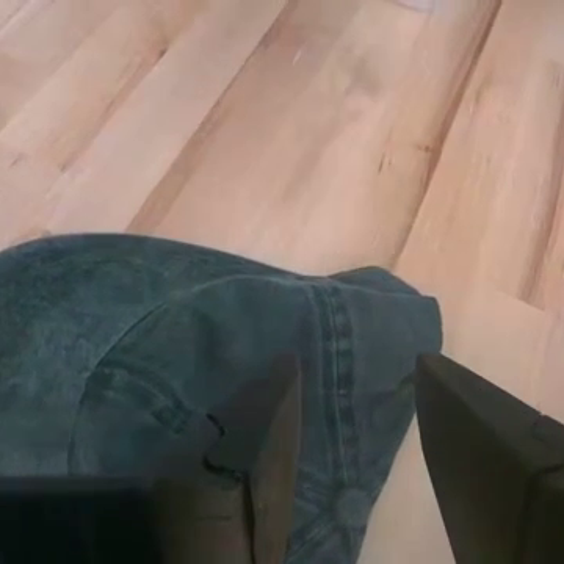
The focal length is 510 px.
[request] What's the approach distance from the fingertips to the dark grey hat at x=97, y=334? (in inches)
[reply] About 3.6in.
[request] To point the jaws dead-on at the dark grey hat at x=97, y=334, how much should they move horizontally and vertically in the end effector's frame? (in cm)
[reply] Left 10.0cm, down 3.6cm.
